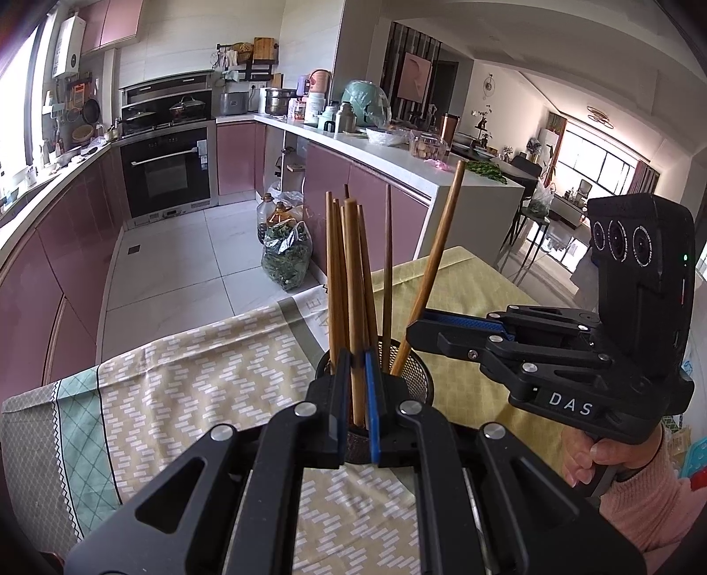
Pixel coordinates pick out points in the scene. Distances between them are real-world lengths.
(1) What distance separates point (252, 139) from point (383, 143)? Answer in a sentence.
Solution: I'd say 152.5 centimetres.
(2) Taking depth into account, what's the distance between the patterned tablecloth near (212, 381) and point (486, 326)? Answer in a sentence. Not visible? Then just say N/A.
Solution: I get 27.7 centimetres.
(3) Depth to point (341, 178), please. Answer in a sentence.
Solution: I'd estimate 105.5 centimetres.
